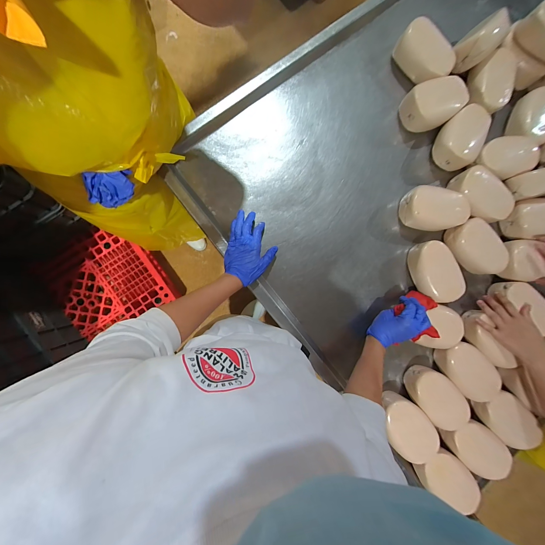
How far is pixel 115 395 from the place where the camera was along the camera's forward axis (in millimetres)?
166

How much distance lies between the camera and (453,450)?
1.921 ft

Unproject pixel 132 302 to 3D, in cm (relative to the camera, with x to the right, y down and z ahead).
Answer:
(-66.6, 14.3, 114.4)

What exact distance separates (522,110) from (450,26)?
0.322 m

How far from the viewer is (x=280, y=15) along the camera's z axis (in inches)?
55.16

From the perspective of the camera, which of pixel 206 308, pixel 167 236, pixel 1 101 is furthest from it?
pixel 167 236

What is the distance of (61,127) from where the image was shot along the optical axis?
0.980ft

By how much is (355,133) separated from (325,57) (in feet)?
0.647

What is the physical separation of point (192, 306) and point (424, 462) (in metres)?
0.624

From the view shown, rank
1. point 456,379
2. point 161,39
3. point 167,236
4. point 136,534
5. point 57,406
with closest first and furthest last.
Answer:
point 136,534 → point 57,406 → point 456,379 → point 167,236 → point 161,39

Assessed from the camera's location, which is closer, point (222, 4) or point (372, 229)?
point (222, 4)

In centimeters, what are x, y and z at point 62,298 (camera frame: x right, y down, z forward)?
(-94.4, 12.0, 108.0)

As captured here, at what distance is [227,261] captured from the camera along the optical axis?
21.08 inches

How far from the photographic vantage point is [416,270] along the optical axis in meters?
0.592

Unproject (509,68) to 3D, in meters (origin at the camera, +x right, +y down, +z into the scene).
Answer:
(0.562, -0.483, 0.585)

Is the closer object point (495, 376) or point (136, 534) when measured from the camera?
point (136, 534)

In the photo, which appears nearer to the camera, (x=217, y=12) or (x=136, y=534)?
(x=136, y=534)

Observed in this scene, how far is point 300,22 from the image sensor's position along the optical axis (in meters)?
1.414

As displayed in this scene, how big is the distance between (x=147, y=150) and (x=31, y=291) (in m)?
0.958

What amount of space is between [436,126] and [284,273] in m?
0.521

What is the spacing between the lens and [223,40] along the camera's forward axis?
136.3 centimetres

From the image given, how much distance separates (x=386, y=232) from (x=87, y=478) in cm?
67.3

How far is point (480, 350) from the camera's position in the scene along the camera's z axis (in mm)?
593
